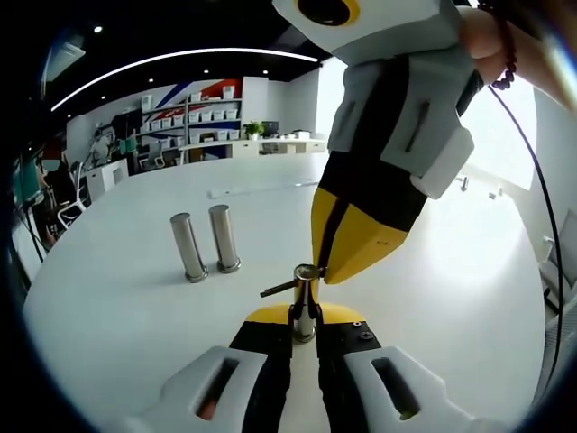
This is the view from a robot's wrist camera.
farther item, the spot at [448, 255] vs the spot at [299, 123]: spot at [299, 123]
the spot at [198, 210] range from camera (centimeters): 30.6
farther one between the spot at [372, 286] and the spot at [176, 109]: spot at [176, 109]
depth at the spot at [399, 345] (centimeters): 10.6
